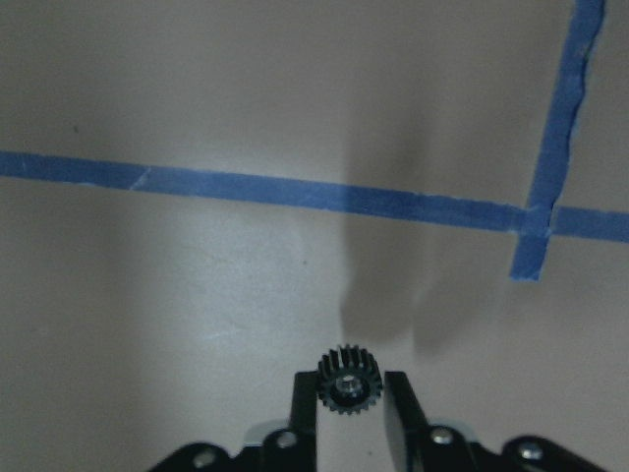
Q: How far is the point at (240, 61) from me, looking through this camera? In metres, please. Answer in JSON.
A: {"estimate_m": 0.149}
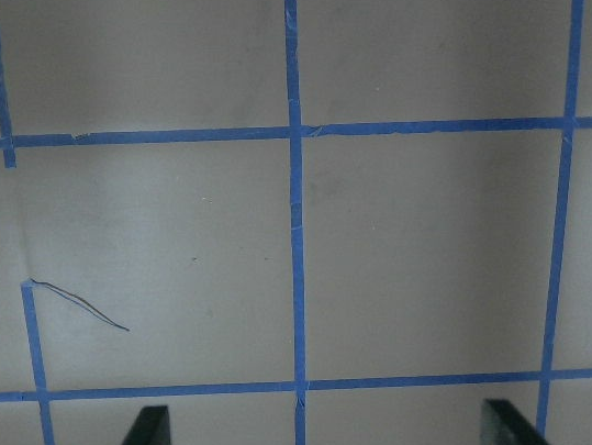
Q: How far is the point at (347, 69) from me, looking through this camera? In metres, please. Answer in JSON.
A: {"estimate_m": 0.432}
